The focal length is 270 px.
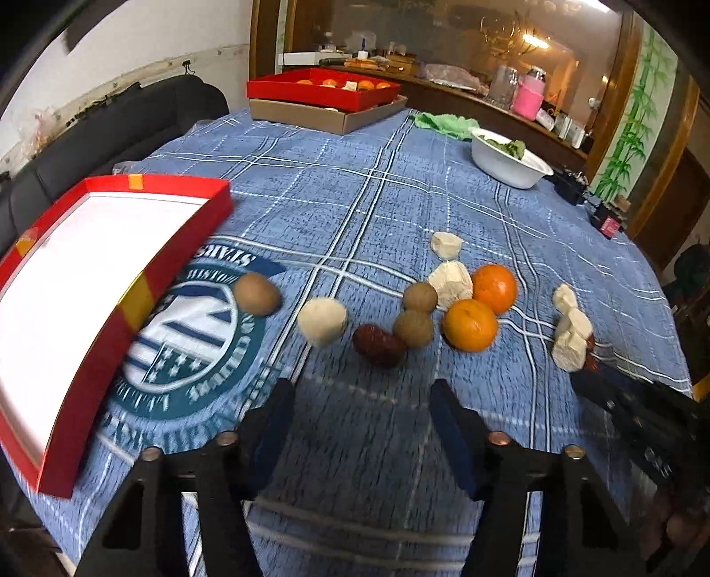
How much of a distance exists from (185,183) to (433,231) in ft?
0.756

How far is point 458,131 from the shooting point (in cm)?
43.2

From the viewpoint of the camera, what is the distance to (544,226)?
275 millimetres

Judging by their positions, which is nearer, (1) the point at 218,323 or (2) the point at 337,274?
(1) the point at 218,323

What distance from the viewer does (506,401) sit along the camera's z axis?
0.136m

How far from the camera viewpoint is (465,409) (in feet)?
0.290

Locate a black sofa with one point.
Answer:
(111,132)

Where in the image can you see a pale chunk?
(321,320)

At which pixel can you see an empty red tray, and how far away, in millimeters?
(186,248), 160 millimeters

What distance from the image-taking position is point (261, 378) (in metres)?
0.131

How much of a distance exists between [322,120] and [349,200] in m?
0.226

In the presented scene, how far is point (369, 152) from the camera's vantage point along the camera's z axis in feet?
1.015

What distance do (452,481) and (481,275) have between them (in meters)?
0.123

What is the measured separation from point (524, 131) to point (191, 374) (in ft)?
2.992

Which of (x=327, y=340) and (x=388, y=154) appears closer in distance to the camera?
(x=327, y=340)

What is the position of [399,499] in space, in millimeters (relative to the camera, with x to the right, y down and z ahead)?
(19, 84, 103)

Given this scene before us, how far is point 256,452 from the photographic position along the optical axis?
70mm

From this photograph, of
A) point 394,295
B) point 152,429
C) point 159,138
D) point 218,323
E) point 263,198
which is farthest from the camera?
point 159,138

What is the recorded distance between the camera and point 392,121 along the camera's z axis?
43.5cm

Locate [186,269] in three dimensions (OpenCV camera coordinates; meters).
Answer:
(-0.122, -0.033, 0.166)
